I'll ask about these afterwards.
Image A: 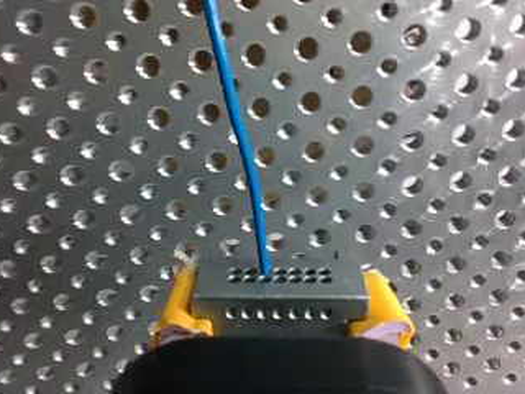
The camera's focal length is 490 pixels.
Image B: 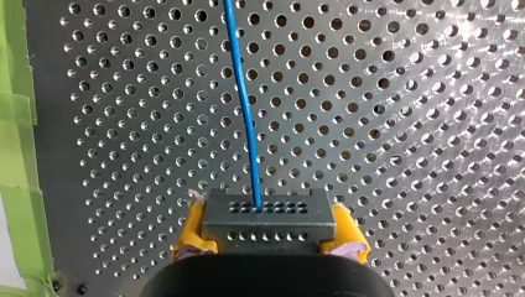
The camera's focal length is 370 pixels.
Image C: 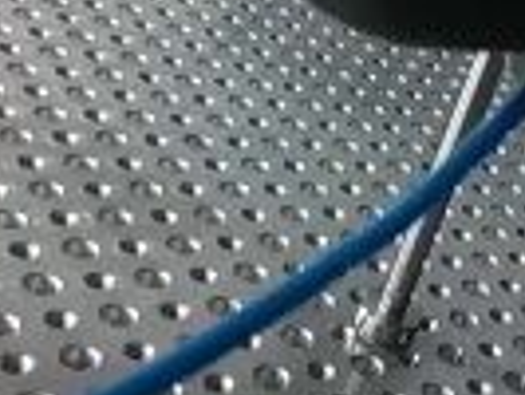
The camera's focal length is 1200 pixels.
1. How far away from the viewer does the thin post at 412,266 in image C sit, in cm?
31.8 centimeters
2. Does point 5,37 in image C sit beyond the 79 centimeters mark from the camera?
no
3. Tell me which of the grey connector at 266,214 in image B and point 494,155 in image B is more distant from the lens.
point 494,155 in image B
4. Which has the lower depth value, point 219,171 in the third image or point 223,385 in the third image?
point 223,385 in the third image
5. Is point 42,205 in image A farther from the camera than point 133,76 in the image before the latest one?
no
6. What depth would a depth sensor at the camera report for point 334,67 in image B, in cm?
28.2 centimeters
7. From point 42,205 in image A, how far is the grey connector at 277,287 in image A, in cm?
13.4 centimeters
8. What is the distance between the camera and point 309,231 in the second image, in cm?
12.3 centimeters
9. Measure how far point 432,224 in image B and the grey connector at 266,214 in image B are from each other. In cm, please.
24.2 centimeters
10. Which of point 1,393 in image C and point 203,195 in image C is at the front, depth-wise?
point 1,393 in image C
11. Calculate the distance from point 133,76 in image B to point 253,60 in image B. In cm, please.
9.8 centimeters
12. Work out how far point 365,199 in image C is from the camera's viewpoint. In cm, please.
39.3 centimeters
